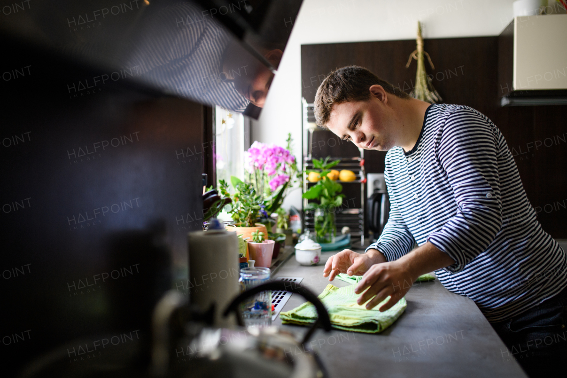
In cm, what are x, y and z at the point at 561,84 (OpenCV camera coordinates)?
(180, -67, 254)

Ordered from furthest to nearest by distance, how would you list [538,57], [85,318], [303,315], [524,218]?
1. [538,57]
2. [524,218]
3. [303,315]
4. [85,318]

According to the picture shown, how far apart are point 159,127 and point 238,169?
7.17ft

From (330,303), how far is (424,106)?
678 mm

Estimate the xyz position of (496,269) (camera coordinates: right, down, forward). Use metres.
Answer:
(0.60, 0.23, 1.11)

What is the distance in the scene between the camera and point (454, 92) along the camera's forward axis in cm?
289

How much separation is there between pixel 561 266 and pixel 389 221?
0.51 meters

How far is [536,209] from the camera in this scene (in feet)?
9.25

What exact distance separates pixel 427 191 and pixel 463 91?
2.07 m

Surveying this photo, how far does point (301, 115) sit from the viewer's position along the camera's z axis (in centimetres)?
321

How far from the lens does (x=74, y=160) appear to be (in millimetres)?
556

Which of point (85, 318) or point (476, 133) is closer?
point (85, 318)

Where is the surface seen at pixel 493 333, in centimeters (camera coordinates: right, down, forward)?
(47, 33, 88)

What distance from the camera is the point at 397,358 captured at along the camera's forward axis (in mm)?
759

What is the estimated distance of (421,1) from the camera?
9.91 feet

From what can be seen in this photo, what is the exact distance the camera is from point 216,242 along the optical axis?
2.42 ft

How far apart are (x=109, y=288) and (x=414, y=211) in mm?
938

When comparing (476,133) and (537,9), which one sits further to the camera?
(537,9)

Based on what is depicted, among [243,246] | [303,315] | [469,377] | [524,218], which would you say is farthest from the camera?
[243,246]

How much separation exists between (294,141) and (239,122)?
1.62 feet

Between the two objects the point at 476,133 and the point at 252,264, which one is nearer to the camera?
the point at 476,133

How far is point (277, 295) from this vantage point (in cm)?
119

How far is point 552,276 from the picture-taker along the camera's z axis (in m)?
1.12
